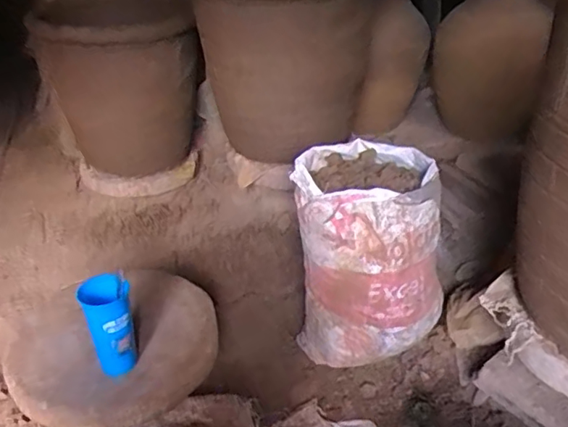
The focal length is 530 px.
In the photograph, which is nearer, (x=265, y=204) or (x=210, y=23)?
(x=210, y=23)

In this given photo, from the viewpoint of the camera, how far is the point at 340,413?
102.8 centimetres

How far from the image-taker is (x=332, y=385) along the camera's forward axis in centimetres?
107.0

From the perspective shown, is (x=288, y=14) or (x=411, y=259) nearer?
(x=411, y=259)

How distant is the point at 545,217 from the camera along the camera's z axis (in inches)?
29.09

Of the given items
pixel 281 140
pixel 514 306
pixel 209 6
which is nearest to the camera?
pixel 514 306

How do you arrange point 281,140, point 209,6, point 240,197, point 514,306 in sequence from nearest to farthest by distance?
point 514,306 < point 209,6 < point 281,140 < point 240,197

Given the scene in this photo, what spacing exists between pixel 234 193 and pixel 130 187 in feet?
1.016

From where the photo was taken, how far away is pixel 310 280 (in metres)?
1.088

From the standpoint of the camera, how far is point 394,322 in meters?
1.038

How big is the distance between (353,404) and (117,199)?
95.3cm

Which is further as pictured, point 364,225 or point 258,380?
point 258,380

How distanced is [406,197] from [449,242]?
441mm

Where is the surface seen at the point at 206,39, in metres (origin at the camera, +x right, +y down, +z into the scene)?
(-0.176, -0.398, 1.208)

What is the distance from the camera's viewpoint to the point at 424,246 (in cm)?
102.0

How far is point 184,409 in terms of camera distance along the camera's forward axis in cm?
94.6

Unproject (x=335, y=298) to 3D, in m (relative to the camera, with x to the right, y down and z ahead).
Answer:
(0.102, 0.167, 1.043)

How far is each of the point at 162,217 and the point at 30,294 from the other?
43.3cm

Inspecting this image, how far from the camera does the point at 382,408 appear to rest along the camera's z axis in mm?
1032

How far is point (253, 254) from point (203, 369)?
614mm

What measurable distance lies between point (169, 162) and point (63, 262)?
2.182ft

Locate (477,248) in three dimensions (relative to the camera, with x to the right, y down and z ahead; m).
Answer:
(0.485, 0.087, 1.330)

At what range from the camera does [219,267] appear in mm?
1326
